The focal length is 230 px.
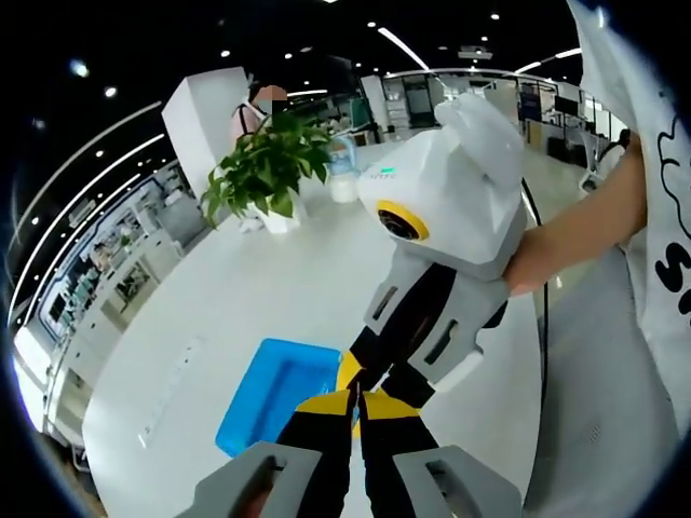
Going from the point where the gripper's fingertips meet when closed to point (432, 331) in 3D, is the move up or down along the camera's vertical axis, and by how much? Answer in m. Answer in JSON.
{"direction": "up", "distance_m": 0.031}

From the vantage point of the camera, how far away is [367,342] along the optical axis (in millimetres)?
146

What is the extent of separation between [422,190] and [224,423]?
0.30 metres

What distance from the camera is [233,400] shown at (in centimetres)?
22.1

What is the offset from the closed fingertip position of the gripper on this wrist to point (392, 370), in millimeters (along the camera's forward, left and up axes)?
(10, -16, 6)

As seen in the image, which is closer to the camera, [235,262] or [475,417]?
[475,417]

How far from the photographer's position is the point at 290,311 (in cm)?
39.3

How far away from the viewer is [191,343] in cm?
39.0

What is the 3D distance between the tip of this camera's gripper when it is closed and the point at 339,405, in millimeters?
26

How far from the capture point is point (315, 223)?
624mm

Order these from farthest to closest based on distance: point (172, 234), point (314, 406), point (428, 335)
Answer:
point (172, 234) > point (428, 335) > point (314, 406)

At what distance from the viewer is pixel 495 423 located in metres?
0.18

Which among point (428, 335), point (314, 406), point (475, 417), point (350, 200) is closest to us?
point (314, 406)

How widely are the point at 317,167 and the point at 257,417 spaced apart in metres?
0.58

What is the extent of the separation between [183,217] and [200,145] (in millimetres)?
1111

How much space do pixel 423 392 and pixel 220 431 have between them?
246 millimetres

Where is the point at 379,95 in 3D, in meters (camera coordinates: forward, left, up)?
(4.610, -0.557, 4.962)

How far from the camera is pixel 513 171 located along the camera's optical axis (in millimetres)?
67

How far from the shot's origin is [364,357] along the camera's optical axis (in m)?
0.14

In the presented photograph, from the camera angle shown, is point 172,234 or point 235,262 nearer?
point 235,262

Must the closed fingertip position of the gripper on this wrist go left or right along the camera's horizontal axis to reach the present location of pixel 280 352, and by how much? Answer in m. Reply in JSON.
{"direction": "left", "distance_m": 0.113}

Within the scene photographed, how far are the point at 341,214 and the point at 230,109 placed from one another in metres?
2.99

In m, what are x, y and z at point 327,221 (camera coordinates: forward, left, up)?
(0.614, 0.086, 0.163)

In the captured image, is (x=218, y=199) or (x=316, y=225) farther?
(x=316, y=225)

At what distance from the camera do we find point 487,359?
24.2 centimetres

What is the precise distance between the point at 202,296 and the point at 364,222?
47.8 cm

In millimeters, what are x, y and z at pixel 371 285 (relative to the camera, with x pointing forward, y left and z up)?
(392, -23, -8)
